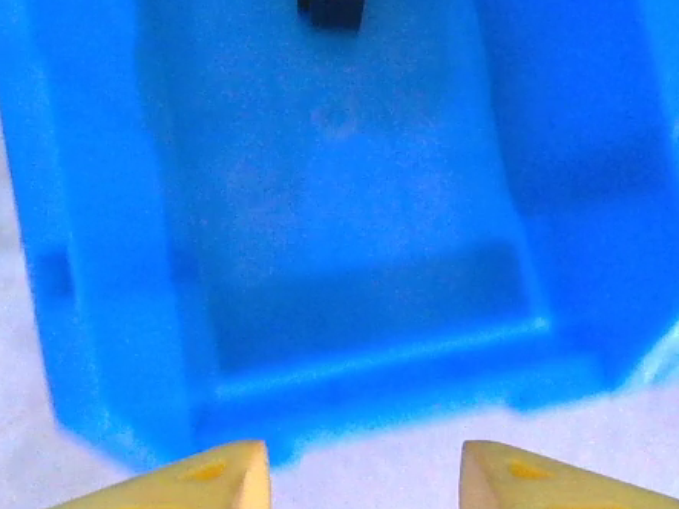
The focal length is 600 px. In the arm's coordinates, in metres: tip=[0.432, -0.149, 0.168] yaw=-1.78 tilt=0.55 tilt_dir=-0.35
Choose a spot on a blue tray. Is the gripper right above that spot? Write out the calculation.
Blue tray: at (78, 261)
Spot straight below the gripper: (333, 374)
Offset right in the image ≈ -0.056 m
Offset up in the image ≈ 0.035 m
Image right, in the arm's axes = (cos(yaw), sin(yaw)) = (cos(-1.78), sin(-1.78)) = (-0.208, -0.978)
Image up, in the arm's axes = (-sin(yaw), cos(yaw)) = (0.978, -0.208)
Move = offset right × image right + offset up × image up = -0.056 × (-0.208, -0.978) + 0.035 × (0.978, -0.208) = (0.046, 0.047) m
Target = tip + move = (0.432, -0.149) + (0.046, 0.047) = (0.478, -0.102) m
Distance to move = √(0.046² + 0.047²) = 0.066 m
Lined up (within 0.02 m)? 0.066 ≥ 0.02, so no
